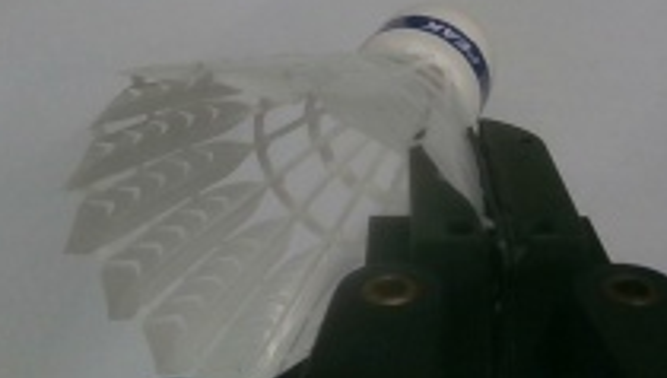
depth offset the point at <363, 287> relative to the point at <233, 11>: -15.8 cm
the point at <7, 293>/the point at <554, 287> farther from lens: The point at <7, 293>
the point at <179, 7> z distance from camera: 22.9 cm
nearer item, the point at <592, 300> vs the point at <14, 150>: The point at <592, 300>
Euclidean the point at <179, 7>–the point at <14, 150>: 6.9 cm
